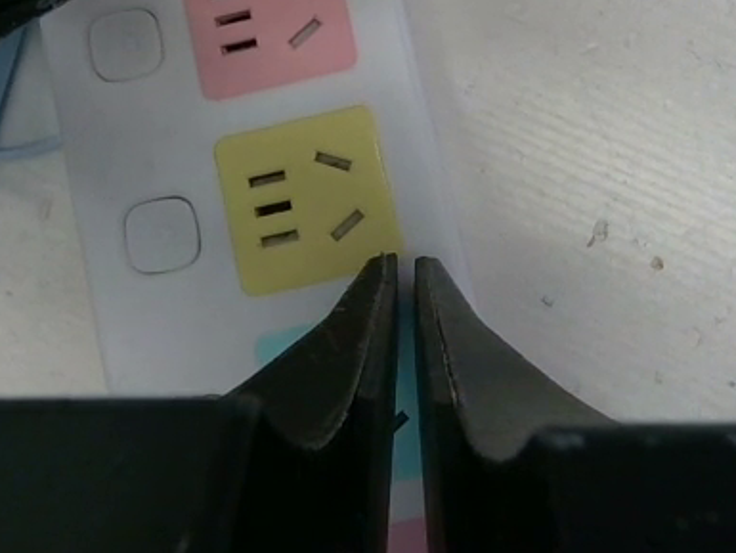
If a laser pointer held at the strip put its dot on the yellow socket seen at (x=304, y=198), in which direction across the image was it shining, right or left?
right

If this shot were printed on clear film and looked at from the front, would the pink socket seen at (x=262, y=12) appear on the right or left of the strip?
right

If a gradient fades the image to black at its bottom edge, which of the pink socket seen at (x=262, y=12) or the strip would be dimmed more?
the strip

